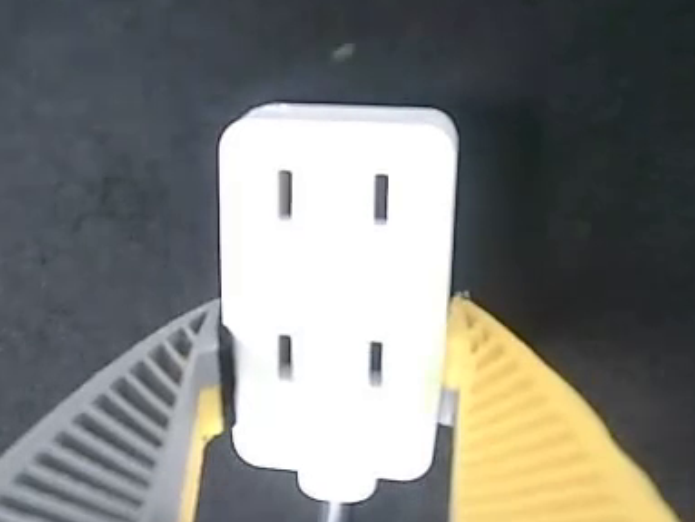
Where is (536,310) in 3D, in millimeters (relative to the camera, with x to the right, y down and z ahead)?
(28, 7, 126)

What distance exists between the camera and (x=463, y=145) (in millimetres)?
121

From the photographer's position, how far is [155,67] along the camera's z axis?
127 mm

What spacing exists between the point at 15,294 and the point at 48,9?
0.05m

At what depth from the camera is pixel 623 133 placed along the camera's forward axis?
0.383ft

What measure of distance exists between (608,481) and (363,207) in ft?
0.14

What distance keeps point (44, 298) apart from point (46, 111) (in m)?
0.03

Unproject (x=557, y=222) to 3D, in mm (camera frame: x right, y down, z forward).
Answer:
(30, -6, 122)

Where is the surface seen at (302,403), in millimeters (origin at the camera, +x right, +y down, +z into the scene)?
(-6, 20, 117)

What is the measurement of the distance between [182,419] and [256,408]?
1.9 cm

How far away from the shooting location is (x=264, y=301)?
0.11 meters

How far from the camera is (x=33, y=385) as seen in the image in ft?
0.48

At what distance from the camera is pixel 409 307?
0.11 metres

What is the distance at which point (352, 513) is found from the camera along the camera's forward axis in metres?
0.14

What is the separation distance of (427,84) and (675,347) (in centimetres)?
5.2

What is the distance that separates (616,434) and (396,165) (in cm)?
5.7

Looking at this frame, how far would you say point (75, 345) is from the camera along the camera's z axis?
0.14 meters

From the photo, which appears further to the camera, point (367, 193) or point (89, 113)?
point (89, 113)

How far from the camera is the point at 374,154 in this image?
0.10 meters
